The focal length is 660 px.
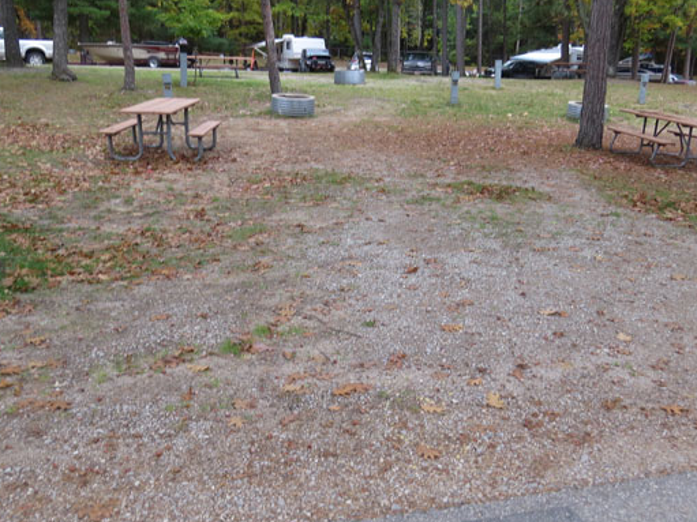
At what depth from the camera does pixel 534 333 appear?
4.57 m

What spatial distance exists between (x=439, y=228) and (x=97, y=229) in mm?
3682

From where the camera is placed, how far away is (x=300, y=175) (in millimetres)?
9941

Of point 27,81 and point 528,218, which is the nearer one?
point 528,218

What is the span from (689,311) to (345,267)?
112 inches

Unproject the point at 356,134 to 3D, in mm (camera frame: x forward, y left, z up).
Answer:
(13778, -181, 2648)

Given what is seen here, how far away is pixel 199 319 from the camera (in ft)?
15.9

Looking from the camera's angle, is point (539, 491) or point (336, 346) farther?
point (336, 346)

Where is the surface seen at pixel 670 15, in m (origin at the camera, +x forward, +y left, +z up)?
(29.58, -14.79, 11.28)

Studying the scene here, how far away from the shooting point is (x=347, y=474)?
308 centimetres

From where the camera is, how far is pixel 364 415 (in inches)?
141

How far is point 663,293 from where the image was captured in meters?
5.29

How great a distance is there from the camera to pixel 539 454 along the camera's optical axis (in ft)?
10.5

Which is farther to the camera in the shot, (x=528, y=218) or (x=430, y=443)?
(x=528, y=218)

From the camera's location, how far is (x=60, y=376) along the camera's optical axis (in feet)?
13.2

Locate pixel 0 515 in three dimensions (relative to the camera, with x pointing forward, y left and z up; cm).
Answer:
(285, 146, -108)

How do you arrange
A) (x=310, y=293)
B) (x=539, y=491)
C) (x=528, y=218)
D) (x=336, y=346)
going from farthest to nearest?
(x=528, y=218)
(x=310, y=293)
(x=336, y=346)
(x=539, y=491)

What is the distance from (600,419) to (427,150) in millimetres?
9011

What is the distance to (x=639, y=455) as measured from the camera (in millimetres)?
3171

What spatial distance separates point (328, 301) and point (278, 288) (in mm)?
521

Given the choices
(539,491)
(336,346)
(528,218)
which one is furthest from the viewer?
(528,218)

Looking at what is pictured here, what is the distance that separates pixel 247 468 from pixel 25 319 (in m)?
2.54

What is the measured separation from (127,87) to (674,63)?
55637 millimetres
